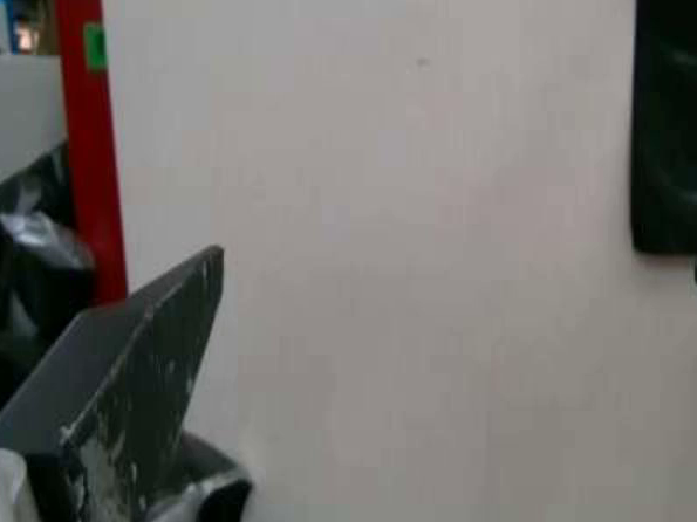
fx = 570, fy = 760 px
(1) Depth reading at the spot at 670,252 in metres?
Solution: 0.399 metres
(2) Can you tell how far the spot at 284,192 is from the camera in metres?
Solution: 0.488 metres
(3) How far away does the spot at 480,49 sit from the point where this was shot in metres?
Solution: 0.420 metres
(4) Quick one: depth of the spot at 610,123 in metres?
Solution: 0.402 metres
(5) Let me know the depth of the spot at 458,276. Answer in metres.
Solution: 0.458 metres
